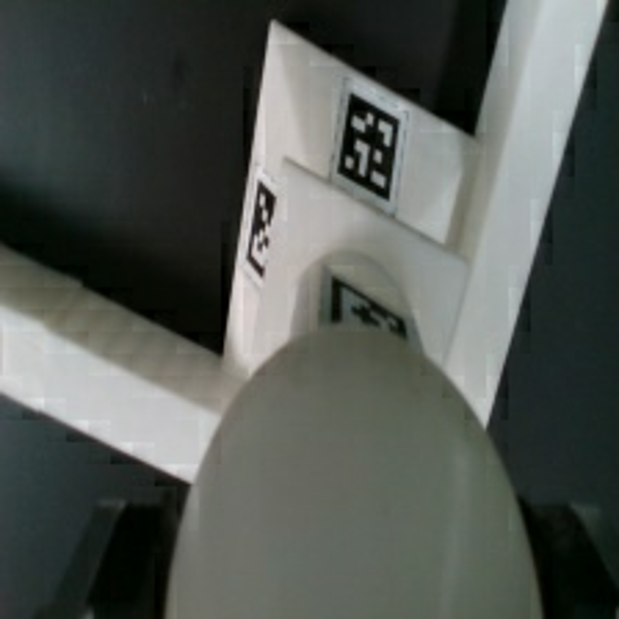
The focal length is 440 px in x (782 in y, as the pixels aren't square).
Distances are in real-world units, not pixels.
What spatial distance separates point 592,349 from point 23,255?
0.262m

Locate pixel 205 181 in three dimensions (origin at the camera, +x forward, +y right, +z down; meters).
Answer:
(0.191, -0.047, -0.031)

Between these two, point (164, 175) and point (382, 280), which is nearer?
point (382, 280)

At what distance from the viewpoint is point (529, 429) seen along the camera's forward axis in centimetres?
21.0

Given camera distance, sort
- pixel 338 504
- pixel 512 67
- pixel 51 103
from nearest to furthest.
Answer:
pixel 338 504
pixel 512 67
pixel 51 103

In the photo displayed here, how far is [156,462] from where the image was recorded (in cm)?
18.3

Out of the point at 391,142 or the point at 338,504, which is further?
the point at 391,142

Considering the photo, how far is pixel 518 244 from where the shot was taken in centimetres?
16.3

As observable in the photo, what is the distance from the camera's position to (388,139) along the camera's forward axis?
172 millimetres

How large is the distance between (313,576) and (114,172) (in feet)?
0.534

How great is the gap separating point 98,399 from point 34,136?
0.234ft

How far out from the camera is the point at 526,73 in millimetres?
152

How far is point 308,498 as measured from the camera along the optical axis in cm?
6.7

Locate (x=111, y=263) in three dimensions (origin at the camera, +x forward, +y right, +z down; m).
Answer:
(0.199, -0.092, -0.010)

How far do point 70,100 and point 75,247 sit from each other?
0.120ft

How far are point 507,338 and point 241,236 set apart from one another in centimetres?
11.0

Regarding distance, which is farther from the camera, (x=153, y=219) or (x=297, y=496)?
(x=153, y=219)

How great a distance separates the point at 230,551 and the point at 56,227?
171 millimetres

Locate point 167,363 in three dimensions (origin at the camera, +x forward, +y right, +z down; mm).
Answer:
(190, -64, 14)

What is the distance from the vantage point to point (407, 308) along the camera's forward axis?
123 mm

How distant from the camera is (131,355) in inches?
7.28

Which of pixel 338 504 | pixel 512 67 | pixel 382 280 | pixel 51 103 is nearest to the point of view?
pixel 338 504

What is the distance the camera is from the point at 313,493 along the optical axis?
6.7cm
